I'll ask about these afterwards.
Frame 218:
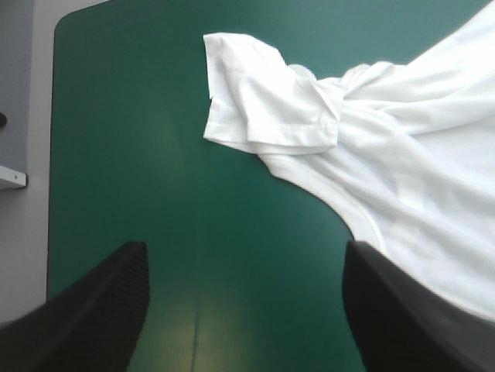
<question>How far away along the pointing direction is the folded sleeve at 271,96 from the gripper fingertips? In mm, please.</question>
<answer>346 millimetres</answer>
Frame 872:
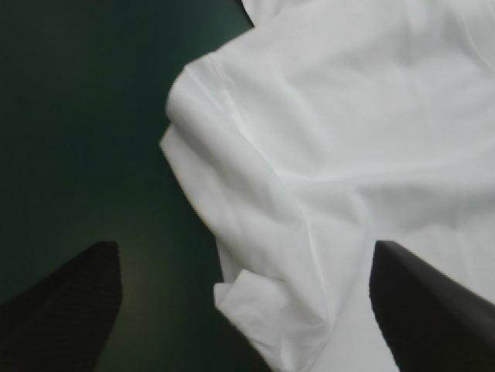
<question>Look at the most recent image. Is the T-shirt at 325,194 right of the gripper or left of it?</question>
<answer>right</answer>
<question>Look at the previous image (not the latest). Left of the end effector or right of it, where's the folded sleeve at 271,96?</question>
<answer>right</answer>
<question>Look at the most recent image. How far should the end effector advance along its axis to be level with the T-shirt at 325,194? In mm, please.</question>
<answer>129 millimetres</answer>
